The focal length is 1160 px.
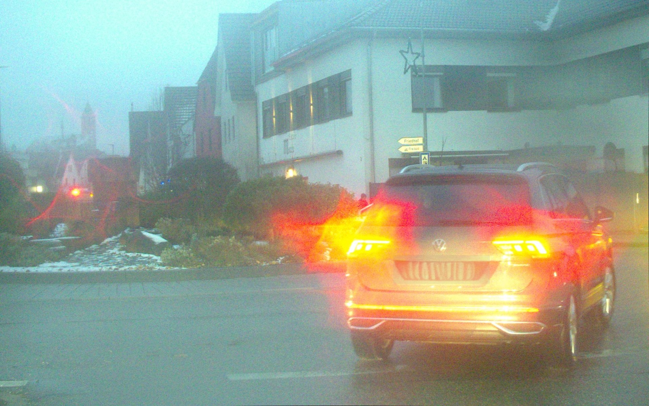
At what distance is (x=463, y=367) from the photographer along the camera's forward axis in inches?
332

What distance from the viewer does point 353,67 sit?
4399 centimetres

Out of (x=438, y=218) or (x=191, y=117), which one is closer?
(x=438, y=218)

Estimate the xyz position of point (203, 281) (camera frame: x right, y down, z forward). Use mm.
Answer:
(-1734, 1199, 16955)

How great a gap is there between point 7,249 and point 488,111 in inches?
1103

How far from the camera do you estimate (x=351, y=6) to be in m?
51.9

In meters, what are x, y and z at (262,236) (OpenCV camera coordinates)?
(-1.15, 0.72, 22.26)

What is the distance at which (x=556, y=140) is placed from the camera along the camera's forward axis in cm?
4420

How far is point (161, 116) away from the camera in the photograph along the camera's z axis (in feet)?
222

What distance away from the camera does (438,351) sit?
8480mm

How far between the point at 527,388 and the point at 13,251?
1150cm

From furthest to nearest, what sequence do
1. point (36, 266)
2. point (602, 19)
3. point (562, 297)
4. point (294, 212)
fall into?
point (602, 19) > point (294, 212) > point (36, 266) > point (562, 297)

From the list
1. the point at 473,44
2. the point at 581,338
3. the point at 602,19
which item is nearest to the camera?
the point at 581,338

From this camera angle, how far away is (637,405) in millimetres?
8074

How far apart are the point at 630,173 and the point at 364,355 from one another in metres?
29.7

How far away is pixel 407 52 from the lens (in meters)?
42.5

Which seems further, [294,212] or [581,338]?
[294,212]

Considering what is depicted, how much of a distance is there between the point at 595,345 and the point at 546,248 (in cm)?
261

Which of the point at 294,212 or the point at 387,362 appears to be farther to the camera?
the point at 294,212

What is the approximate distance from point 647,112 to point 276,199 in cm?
2326

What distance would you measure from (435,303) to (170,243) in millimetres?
11169

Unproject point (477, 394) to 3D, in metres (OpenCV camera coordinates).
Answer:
(1.13, 1.41, 8.40)

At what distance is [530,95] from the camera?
44157mm
